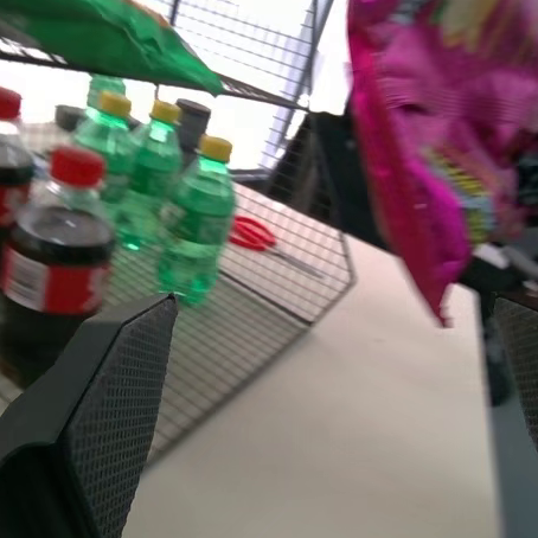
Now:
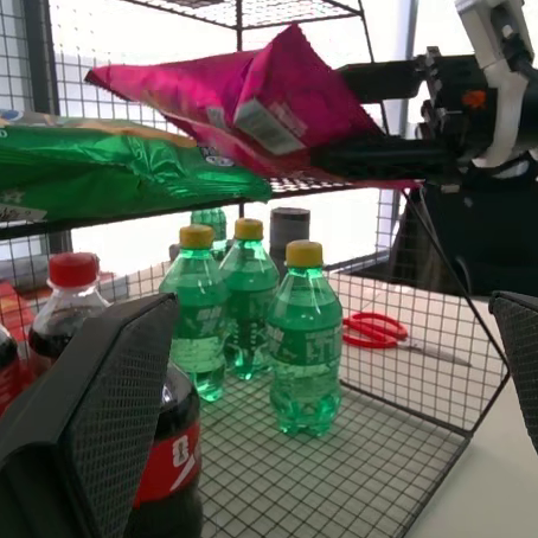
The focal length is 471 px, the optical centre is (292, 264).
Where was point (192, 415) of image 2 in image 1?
[108, 254]
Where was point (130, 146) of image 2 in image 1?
[128, 13]
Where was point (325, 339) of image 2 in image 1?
[217, 225]
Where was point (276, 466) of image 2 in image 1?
hidden
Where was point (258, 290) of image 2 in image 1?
[161, 170]
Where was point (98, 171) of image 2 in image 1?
[98, 25]
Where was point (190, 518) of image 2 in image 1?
hidden
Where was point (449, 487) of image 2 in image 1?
[286, 357]
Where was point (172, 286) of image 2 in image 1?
[84, 144]
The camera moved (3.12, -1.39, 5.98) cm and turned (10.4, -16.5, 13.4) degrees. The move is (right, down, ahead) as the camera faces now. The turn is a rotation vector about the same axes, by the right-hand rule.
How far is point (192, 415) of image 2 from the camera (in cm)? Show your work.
Match in image 1: (108, 254)
Lens distortion: small
Corrected for the turn = (108, 254) rotated by (-10.4, 16.5, -13.4) degrees = (262, 364)
Parallax in x = 262 - 192 = 70 px
Pixels from centre = 262 - 292 = -30 px
Depth = (focal length × move right - pixels from centre × move ahead) / parallax = (471 × 3.12 - (-30) × 5.98) / 70 = (1469.52 - (-179.4)) / 70 = 1648.92 / 70 = 23.6 cm
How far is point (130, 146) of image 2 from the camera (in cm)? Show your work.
Match in image 1: (128, 13)
Lens distortion: small
Corrected for the turn = (128, 13) rotated by (-10.4, 16.5, -13.4) degrees = (238, 149)
Parallax in x = 238 - 130 = 108 px
Pixels from centre = 238 - 292 = -54 px
Depth = (focal length × move right - pixels from centre × move ahead) / parallax = (471 × 3.12 - (-54) × 5.98) / 108 = (1469.52 - (-322.92)) / 108 = 1792.44 / 108 = 16.6 cm
